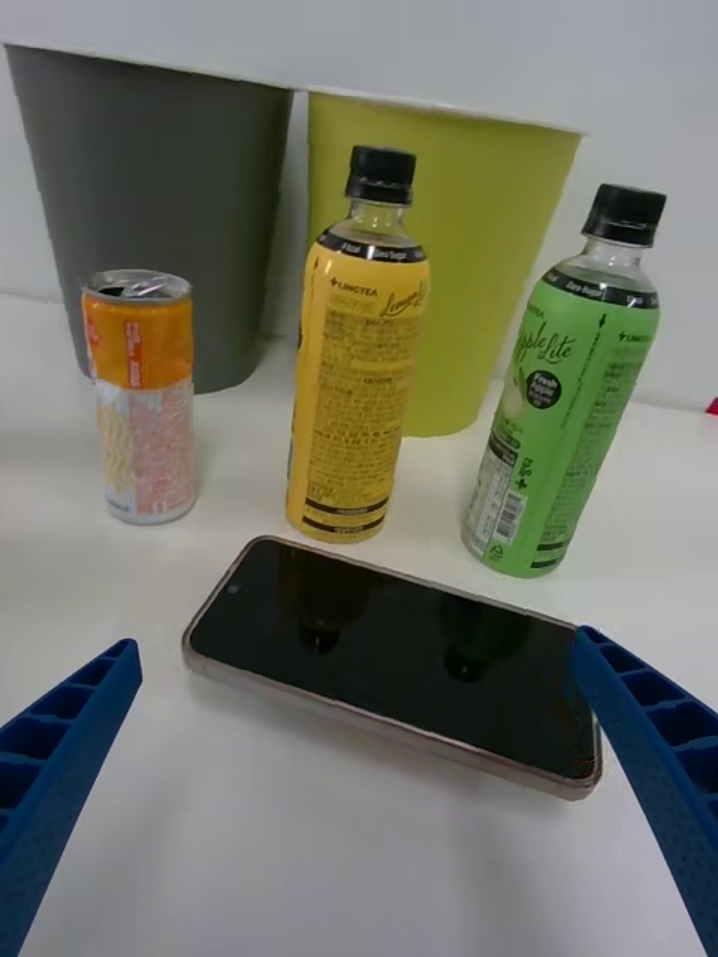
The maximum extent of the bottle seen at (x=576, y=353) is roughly 203 millimeters.
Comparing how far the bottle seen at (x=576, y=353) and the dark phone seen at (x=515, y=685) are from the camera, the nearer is the dark phone.
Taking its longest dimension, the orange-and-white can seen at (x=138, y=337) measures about 138 millimeters.
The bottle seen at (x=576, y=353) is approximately 61 millimeters in width.
